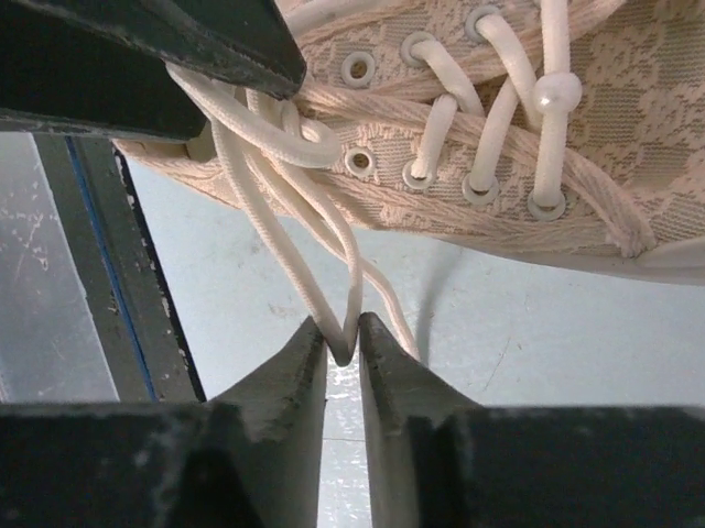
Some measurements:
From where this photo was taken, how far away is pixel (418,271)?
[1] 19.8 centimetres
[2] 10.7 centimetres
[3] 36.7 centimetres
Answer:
1
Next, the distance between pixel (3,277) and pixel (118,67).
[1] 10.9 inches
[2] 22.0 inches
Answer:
2
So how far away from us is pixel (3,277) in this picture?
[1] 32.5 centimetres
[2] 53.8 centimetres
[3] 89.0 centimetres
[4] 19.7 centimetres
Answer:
2
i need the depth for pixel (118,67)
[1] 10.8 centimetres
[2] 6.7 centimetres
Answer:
1
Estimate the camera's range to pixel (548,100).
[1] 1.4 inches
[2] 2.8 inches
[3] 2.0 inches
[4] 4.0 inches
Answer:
4
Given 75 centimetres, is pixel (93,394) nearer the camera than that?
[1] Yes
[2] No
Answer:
1
